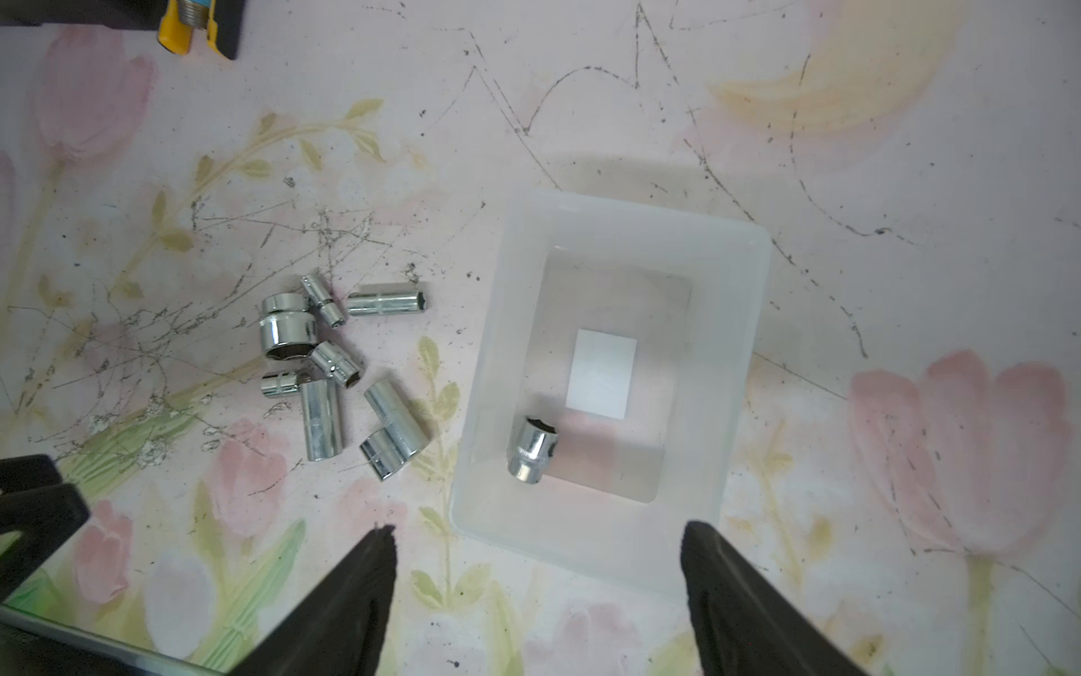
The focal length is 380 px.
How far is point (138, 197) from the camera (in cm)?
28.2
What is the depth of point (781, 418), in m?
0.213
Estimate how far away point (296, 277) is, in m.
0.261
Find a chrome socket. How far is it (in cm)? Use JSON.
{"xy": [321, 297], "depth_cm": 24.7}
